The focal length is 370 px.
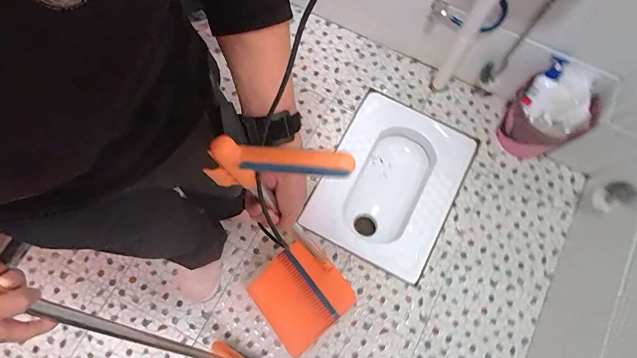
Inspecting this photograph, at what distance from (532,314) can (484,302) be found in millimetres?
141

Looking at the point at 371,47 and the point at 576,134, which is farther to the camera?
the point at 371,47

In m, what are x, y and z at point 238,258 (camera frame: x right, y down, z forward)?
(-0.253, 0.251, 1.177)

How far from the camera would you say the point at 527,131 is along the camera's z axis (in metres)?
1.088

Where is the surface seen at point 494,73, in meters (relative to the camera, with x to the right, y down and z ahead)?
(0.553, -0.332, 1.170)

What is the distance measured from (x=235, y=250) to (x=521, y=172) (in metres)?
0.964

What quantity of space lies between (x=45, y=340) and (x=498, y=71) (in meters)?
1.582

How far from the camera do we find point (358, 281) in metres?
1.162

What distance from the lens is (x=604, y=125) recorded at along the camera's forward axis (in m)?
1.017

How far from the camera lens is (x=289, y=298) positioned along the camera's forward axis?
1.071 m

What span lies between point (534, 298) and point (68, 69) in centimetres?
126.6

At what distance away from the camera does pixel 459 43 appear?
1.162 m

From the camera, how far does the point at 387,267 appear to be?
1.169m

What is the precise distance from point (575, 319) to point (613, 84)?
67.3cm

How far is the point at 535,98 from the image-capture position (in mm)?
1064

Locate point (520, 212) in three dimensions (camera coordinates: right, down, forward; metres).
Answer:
(0.643, 0.106, 1.189)

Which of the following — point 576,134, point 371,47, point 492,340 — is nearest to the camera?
point 576,134

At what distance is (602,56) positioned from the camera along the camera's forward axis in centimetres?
96.6

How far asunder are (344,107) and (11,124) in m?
1.077

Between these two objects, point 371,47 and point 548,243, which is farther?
point 371,47

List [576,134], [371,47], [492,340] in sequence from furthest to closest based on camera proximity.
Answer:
[371,47] → [492,340] → [576,134]

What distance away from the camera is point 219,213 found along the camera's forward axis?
3.802ft
